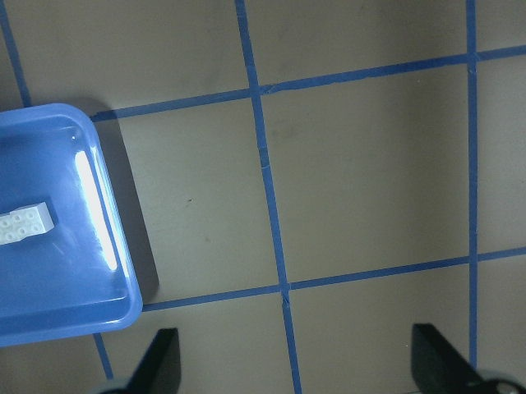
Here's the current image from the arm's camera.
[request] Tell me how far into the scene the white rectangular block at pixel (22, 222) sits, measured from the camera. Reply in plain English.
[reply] Seen from the camera, the white rectangular block at pixel (22, 222) lies at a depth of 42.7 centimeters.
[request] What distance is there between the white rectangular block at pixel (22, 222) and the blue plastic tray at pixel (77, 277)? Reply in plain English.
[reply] Measured point to point, the white rectangular block at pixel (22, 222) and the blue plastic tray at pixel (77, 277) are 9.2 centimeters apart.
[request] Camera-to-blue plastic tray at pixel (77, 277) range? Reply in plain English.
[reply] The range from the camera to the blue plastic tray at pixel (77, 277) is 46.9 centimeters.
